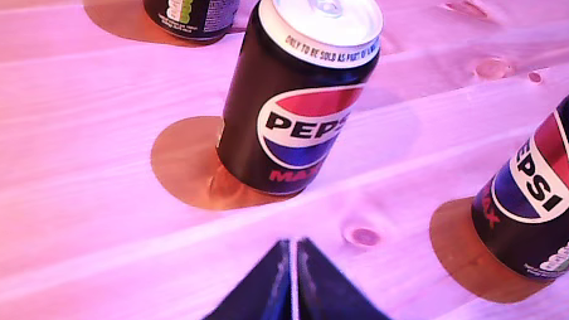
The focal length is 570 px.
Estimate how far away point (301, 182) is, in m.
0.32
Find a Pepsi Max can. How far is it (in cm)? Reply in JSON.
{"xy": [311, 40], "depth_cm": 24.8}
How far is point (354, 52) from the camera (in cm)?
25.4
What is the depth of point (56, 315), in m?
0.25
